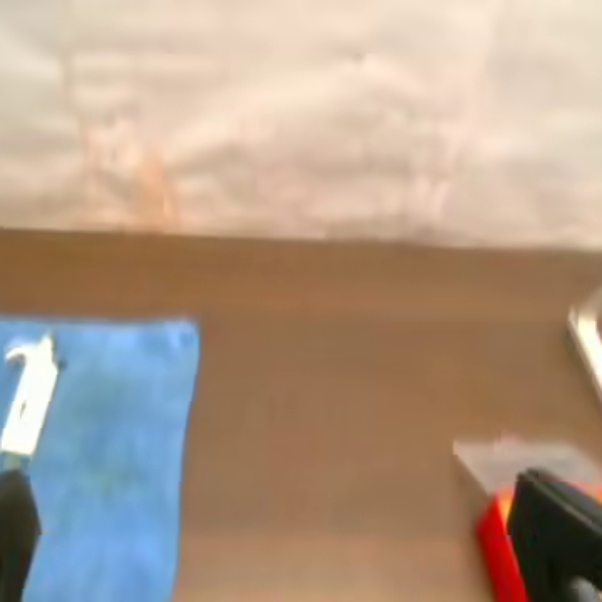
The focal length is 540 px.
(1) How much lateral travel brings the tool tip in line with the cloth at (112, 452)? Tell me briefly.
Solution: Probably 15.2 centimetres to the left.
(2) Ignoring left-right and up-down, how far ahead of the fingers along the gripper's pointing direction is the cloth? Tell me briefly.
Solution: Still 29.7 centimetres.
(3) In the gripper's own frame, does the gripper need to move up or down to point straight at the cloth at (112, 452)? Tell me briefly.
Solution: The gripper should go down.
